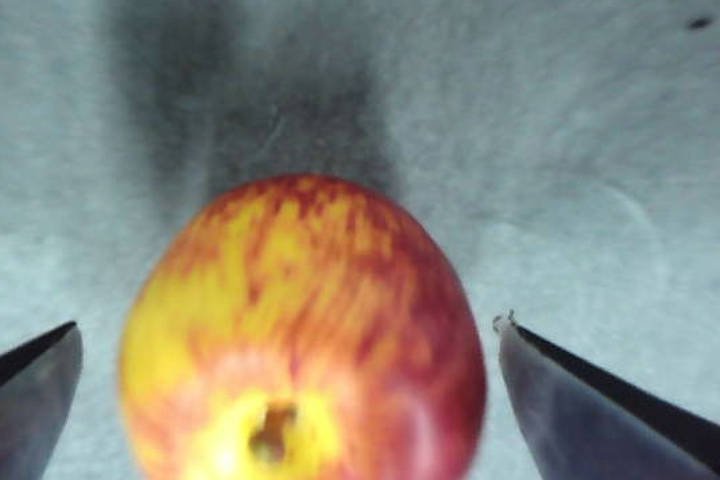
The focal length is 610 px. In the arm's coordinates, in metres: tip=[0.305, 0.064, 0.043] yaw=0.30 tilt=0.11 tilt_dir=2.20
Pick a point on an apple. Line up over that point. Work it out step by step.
Apple: pixel (302, 351)
Going straight down, the gripper lands at: (298, 337)
Offset right in the image ≈ 0.002 m
Offset up in the image ≈ 0.016 m, after correcting for the viewing angle (in raw pixels, the point is below the landing spot)
Image right, in the arm's axes = (cos(yaw), sin(yaw)) = (cos(0.30), sin(0.30)) = (0.955, 0.296)
Image up, in the arm's axes = (-sin(yaw), cos(yaw)) = (-0.296, 0.955)
Move = offset right * image right + offset up * image up = 0.002 * (0.955, 0.296) + 0.016 * (-0.296, 0.955) = (-0.003, 0.016) m
Goal = tip + move = (0.305, 0.064) + (-0.003, 0.016) = (0.302, 0.080) m
Length of the move = sqrt((-0.003)^2 + 0.016^2) = 0.016 m
Already lined up (within 0.02 m)? 0.016 < 0.02, so yes
